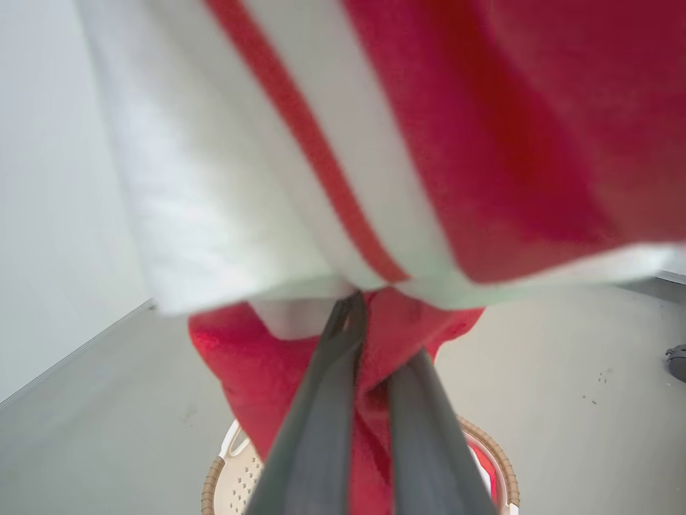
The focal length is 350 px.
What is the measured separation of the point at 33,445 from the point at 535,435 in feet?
2.70

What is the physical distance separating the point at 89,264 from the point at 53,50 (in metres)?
0.33

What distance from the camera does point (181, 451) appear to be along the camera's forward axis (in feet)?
1.83

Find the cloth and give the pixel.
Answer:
(415, 144)

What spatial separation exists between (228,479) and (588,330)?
2.117 feet

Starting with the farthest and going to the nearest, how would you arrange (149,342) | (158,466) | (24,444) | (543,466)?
(149,342) → (24,444) → (158,466) → (543,466)

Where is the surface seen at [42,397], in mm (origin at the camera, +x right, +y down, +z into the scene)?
(-577, 268, 673)

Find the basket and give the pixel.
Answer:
[215, 486]

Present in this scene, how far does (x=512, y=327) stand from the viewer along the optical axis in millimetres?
661

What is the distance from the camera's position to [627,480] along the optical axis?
0.44m

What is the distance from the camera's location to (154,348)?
740 millimetres

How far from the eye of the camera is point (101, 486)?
52.9 cm

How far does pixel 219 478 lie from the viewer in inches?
14.75

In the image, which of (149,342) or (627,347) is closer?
(627,347)

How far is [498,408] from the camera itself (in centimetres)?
54.2

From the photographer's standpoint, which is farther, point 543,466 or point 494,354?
point 494,354

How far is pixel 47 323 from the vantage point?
60.4cm

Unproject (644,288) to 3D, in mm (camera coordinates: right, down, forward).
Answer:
(630, 65, 697)

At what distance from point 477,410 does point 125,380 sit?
0.65 m
